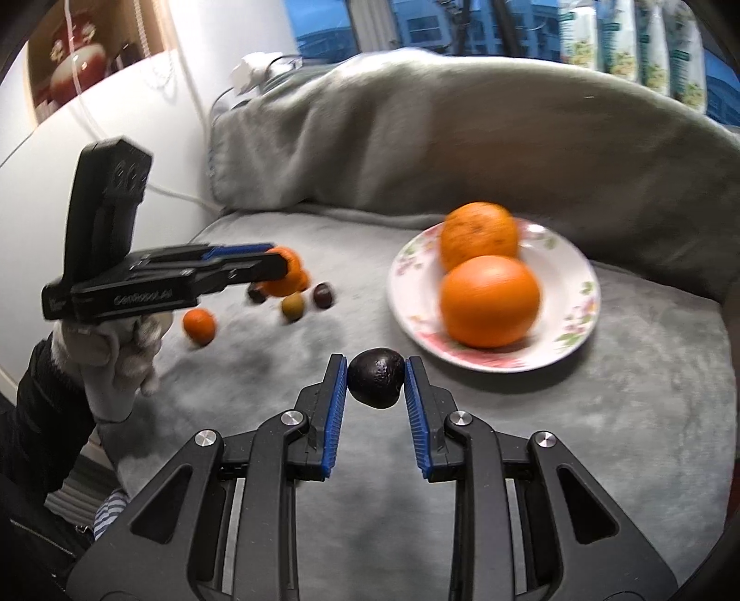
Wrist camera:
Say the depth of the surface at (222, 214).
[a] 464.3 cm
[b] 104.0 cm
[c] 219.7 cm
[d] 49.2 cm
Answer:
[d] 49.2 cm
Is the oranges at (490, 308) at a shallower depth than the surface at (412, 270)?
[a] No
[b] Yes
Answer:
[b] Yes
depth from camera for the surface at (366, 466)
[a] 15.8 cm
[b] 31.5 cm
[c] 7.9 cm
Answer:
[a] 15.8 cm
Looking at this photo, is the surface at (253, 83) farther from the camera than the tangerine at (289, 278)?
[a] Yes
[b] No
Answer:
[a] Yes
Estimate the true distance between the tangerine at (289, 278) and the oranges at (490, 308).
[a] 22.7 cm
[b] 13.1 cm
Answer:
[b] 13.1 cm
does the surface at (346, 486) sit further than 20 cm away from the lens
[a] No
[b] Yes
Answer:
[a] No
